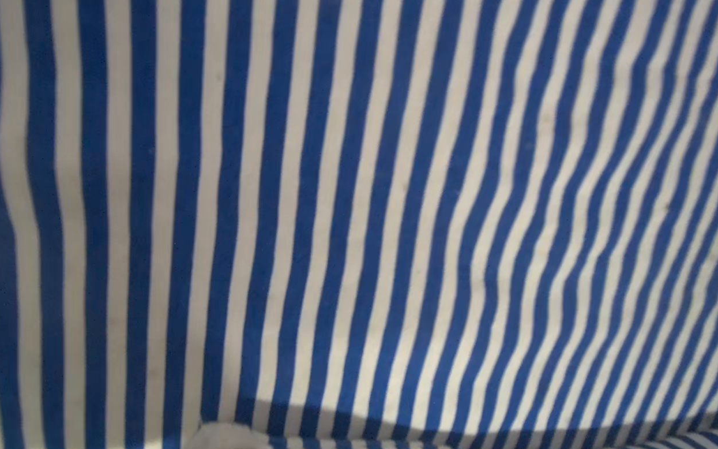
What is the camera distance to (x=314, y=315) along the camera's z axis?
0.329ft

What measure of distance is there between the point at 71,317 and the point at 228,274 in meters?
0.038

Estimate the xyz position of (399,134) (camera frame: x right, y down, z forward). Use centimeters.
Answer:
(0.8, -2.0, 9.9)

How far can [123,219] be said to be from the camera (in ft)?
0.250

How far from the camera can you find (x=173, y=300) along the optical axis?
84mm

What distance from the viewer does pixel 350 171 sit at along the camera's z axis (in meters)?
0.096

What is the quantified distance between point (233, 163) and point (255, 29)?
26mm

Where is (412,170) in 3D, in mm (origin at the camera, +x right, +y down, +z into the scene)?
(11, -12, 102)

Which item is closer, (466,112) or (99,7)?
(99,7)

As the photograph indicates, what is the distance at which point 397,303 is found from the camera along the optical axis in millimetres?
109

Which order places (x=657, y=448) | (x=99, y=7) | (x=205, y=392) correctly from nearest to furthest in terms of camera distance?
1. (x=99, y=7)
2. (x=205, y=392)
3. (x=657, y=448)

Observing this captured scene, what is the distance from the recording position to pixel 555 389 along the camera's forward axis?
13.9 cm

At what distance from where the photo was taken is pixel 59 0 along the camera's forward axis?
0.212 ft

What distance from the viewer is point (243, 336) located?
0.094 metres

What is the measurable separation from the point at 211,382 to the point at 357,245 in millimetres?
50

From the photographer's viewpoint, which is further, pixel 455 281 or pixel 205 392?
pixel 455 281

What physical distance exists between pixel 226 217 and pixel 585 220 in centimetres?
9.9

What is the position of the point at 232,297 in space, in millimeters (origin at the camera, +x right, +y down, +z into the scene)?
(-31, 17, 90)

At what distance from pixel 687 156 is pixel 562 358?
6.1 cm

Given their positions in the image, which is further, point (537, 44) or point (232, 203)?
point (537, 44)

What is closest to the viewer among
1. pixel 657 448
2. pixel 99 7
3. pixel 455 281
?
pixel 99 7

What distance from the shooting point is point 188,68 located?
0.077 meters

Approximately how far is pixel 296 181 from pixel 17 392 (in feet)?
0.268
